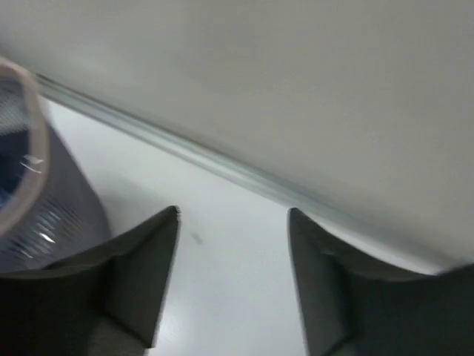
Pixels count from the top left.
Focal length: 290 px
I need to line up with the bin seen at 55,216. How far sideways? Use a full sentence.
The lateral move that lines the hand up with the bin seen at 55,216 is 19.2 cm left.
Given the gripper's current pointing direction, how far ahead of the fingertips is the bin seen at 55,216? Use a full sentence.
The fingertips would come level with the bin seen at 55,216 after a forward move of 8.0 cm.
